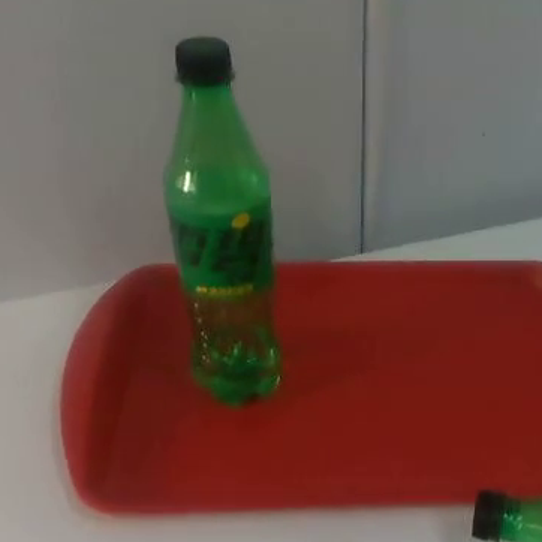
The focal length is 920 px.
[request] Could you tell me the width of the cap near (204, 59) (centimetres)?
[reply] 3 centimeters or so.
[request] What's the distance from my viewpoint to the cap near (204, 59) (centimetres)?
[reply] Around 48 centimeters.
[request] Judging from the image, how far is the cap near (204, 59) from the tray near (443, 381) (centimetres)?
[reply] Close to 27 centimeters.
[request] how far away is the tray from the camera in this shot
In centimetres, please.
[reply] Approximately 65 centimeters.
